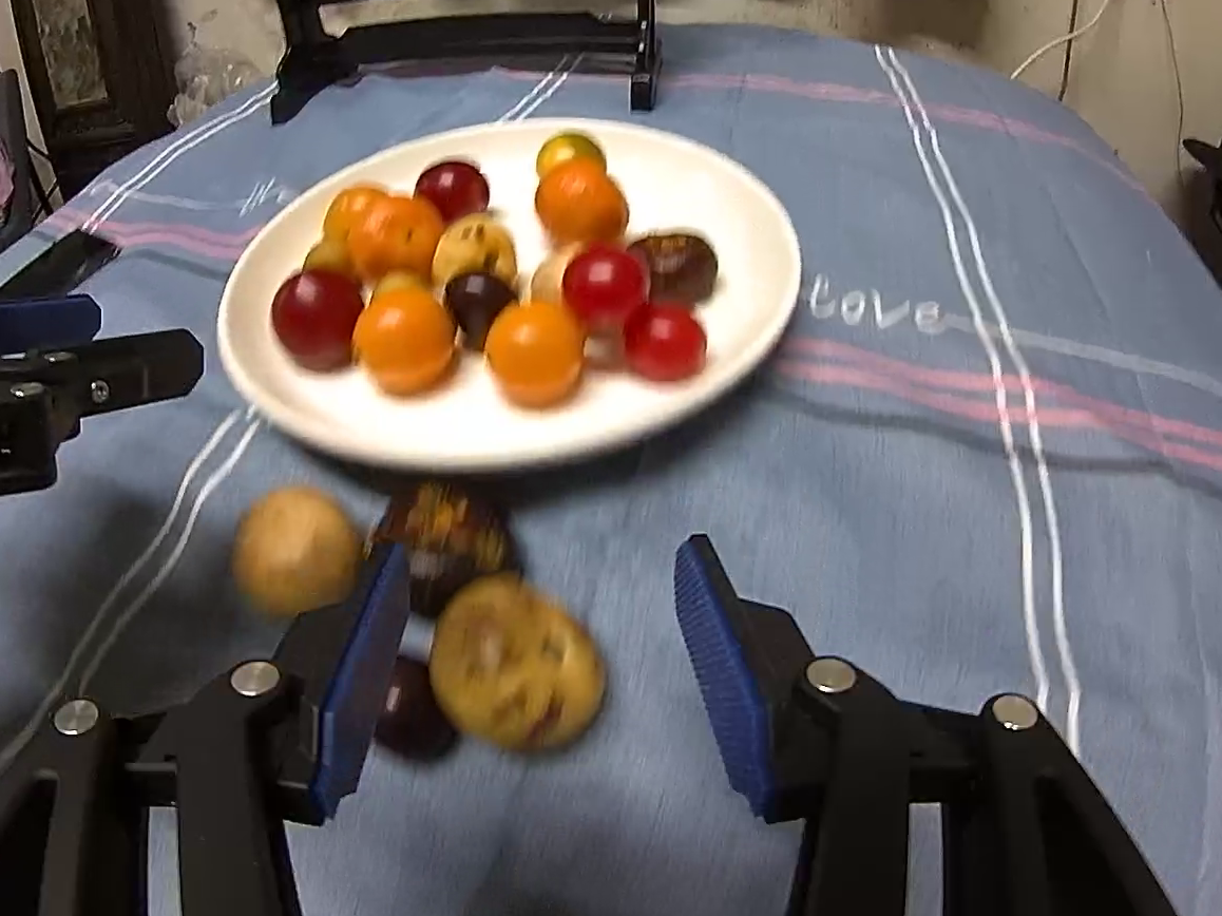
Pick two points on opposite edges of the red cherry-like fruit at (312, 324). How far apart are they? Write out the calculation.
Real size ~ 4.0 cm
Opposite edges: (304, 367), (324, 271)
Apparent size = sqrt((324 - 304)**2 + (367 - 271)**2) = 98 px
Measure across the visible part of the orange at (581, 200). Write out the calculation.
Real size ~ 4.1 cm
Opposite edges: (535, 202), (625, 200)
Apparent size = sqrt((625 - 535)**2 + (202 - 200)**2) = 90 px
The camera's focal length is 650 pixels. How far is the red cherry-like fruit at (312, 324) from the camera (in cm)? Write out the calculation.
Distance from the camera = focal length * real size / apparent size = 650 * 4.0 / 98 = 26.5 cm
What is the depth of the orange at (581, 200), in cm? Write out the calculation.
Distance from the camera = focal length * real size / apparent size = 650 * 4.1 / 90 = 29.6 cm
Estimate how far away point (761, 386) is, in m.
0.24
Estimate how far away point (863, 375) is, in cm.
23.8
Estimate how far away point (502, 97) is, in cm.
50.8
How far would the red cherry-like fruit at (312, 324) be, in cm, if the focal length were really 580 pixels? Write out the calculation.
Distance from the camera = focal length * real size / apparent size = 580 * 4.0 / 98 = 23.7 cm
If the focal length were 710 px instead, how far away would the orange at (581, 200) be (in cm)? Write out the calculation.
Distance from the camera = focal length * real size / apparent size = 710 * 4.1 / 90 = 32.3 cm
